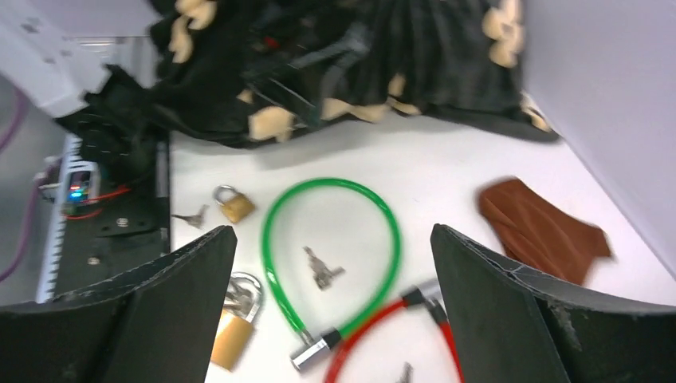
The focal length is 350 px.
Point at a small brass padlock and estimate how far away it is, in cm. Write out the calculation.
Pixel: (237, 207)
Edges: (222, 211), (240, 193)
Span in pixels = √((240 − 222)² + (211 − 193)²) = 25 px
Actual span ≈ 3.5 cm
Distance from the camera = focal length × actual span / span in pixels = 350 × 3.5 / 25 = 49.0 cm
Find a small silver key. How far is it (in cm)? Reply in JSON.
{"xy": [195, 219], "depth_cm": 45.2}
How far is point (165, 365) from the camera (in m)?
0.09
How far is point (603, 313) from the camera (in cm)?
5.5
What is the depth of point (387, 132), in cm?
59.3
